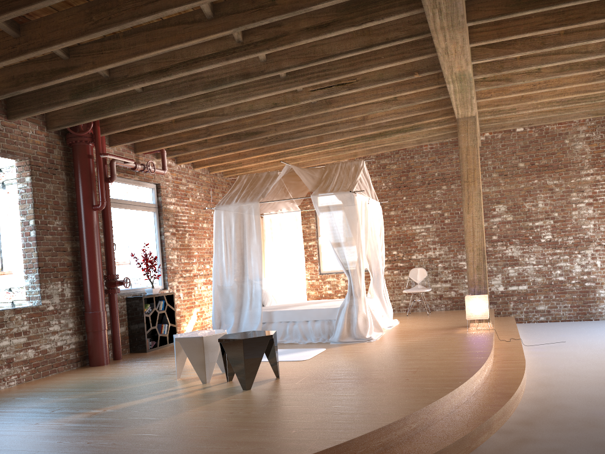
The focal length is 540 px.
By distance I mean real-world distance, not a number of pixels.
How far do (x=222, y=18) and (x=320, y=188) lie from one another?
337cm

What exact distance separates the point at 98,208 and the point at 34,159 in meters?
0.95

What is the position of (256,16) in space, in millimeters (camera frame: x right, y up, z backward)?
(-406, 1829, -4921)

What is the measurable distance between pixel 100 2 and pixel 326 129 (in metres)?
4.72

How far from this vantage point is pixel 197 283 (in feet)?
33.4

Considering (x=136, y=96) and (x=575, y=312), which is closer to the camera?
(x=136, y=96)

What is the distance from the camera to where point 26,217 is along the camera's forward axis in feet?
22.5

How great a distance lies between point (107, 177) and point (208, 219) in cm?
321

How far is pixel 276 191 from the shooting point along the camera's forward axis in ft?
30.6

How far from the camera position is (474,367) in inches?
204

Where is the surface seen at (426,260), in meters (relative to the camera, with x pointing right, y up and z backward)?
(2.48, -0.67, -10.70)

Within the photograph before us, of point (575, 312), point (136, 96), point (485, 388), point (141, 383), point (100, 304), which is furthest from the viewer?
point (575, 312)

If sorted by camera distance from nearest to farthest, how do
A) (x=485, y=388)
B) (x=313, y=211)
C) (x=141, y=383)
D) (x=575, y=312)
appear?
1. (x=485, y=388)
2. (x=141, y=383)
3. (x=575, y=312)
4. (x=313, y=211)

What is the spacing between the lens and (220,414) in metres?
4.24

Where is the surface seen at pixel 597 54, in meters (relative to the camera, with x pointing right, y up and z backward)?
(3.58, 2.09, -6.61)

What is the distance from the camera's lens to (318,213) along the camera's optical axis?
783 centimetres

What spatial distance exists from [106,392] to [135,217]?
12.7 ft

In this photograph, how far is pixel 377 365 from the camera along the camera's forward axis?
568cm

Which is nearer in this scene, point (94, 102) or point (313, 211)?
point (94, 102)

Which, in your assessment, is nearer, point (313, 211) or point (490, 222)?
point (490, 222)

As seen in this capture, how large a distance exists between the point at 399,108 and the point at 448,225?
3015 mm

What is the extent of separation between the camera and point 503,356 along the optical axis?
636cm

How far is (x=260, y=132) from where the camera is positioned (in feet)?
28.7
